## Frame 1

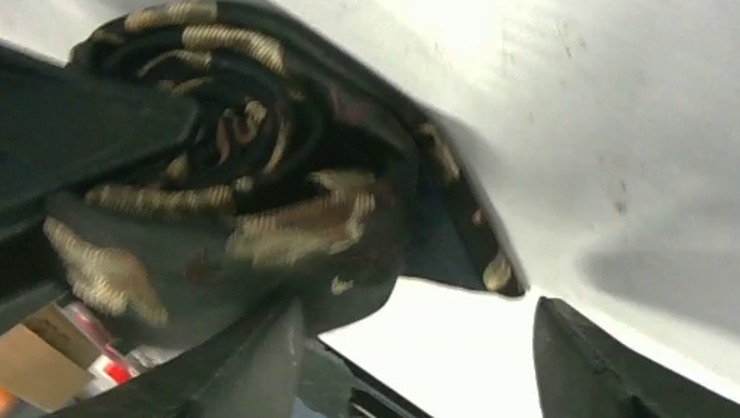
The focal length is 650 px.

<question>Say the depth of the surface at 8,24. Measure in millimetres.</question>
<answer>272 millimetres</answer>
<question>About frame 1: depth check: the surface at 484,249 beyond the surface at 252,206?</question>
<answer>Yes</answer>
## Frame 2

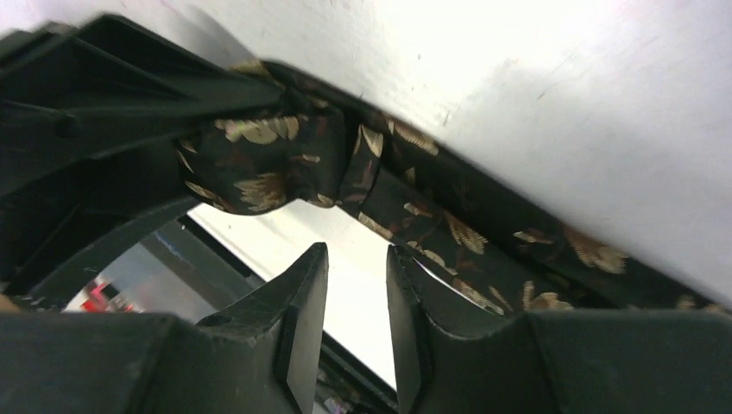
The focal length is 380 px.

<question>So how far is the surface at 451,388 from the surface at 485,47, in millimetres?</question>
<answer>108 millimetres</answer>
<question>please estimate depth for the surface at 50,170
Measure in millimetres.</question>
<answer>124 millimetres</answer>
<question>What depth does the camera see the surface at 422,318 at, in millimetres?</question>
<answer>75 millimetres</answer>
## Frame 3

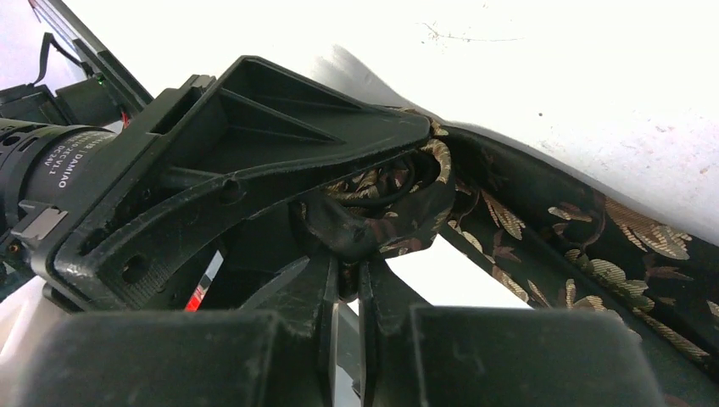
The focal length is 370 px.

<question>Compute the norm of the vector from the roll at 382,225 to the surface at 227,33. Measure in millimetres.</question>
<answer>180 millimetres</answer>
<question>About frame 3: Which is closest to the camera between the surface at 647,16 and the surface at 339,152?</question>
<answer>The surface at 647,16</answer>
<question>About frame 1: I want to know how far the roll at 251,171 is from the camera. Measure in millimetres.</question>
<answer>140 millimetres</answer>
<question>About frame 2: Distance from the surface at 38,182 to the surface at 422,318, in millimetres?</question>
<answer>156 millimetres</answer>
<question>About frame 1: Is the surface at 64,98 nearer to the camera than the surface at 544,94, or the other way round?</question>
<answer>The surface at 544,94</answer>
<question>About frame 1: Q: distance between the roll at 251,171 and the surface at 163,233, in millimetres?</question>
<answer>25 millimetres</answer>
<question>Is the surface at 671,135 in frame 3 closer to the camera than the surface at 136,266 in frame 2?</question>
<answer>Yes</answer>
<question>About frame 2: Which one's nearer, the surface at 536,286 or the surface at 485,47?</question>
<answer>The surface at 485,47</answer>
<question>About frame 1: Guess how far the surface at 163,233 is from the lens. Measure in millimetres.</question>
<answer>122 millimetres</answer>
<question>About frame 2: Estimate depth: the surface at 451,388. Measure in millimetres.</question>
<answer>54 millimetres</answer>
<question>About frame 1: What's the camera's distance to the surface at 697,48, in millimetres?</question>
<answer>90 millimetres</answer>
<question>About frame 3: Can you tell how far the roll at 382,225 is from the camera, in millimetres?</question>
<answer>124 millimetres</answer>
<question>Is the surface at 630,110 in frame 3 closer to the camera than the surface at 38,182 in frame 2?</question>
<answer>Yes</answer>
